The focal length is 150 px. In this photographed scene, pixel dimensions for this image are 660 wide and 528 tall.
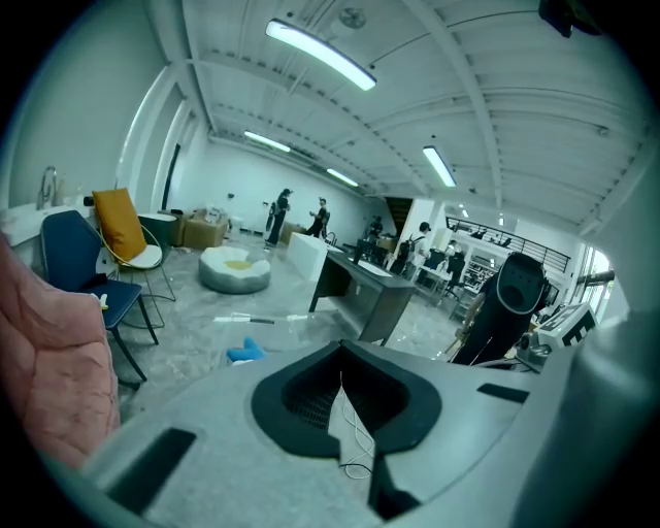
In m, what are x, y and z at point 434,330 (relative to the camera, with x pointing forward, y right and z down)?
(2.199, 1.589, 1.056)

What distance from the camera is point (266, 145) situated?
365.0 cm

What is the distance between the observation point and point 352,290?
6.000 ft

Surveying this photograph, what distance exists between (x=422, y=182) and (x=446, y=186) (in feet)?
2.06

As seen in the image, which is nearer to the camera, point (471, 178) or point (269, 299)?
point (269, 299)

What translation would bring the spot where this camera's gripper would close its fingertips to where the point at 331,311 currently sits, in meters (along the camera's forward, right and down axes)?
(1.792, -0.076, 0.524)

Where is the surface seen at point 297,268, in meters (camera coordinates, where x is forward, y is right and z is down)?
(2.966, -0.764, 0.054)

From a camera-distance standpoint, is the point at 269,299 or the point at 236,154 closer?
the point at 269,299

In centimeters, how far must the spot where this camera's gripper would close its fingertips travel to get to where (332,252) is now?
141.5

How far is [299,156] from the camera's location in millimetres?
3980

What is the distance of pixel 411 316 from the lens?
249.2 cm

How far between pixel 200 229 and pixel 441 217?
5679 mm

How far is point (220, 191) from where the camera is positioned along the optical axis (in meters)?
3.72

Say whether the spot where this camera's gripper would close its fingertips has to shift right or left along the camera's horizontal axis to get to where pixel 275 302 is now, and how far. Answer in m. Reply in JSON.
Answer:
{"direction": "left", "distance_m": 0.706}

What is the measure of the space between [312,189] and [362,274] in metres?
4.90

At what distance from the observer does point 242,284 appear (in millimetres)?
1564

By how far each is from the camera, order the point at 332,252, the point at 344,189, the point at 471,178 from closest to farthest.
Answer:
the point at 332,252, the point at 471,178, the point at 344,189

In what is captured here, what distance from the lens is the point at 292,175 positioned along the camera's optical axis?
4612mm

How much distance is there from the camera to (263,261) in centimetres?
208.7

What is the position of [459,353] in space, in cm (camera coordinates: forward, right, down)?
(108.4, 110.2, 78.9)

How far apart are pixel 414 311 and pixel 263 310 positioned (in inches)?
100.31

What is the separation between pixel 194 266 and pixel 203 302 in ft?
2.84

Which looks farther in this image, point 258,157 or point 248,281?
point 258,157

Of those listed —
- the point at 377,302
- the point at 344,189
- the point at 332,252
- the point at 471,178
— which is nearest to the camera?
the point at 377,302

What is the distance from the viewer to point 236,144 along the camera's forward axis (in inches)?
130.82

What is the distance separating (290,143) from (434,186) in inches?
160.69

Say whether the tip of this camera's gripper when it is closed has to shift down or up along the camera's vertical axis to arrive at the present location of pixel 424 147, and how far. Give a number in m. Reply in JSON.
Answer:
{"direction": "up", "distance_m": 1.834}
